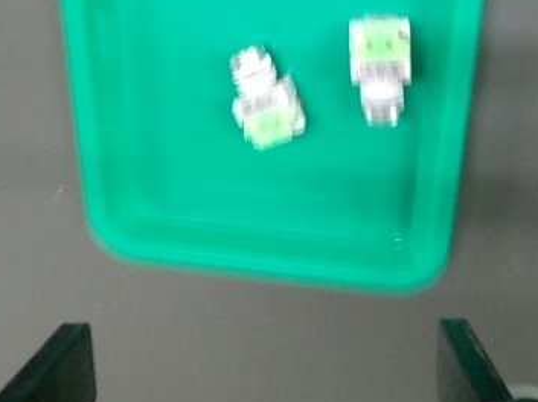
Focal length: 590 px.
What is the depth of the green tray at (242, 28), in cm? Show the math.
Real size ≈ 26.3 cm
Endpoints: (66, 28), (477, 28)
Apparent size = 477 - 66 = 411 px
Distance from the camera = focal length · real size / apparent size = 590 · 26.3 / 411 = 37.8 cm
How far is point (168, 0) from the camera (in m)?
0.40
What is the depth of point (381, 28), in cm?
35.9
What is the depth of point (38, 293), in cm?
51.1
